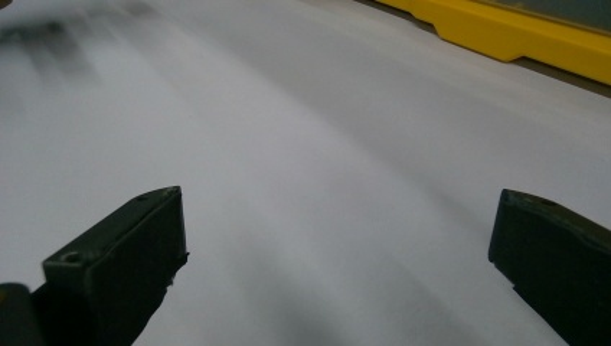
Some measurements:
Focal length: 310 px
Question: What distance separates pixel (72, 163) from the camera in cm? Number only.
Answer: 19

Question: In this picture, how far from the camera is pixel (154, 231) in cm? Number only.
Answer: 7

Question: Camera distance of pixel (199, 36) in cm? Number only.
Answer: 28

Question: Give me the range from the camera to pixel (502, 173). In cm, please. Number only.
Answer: 15

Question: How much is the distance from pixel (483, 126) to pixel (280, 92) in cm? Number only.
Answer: 12

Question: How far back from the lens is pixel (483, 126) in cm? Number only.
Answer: 17

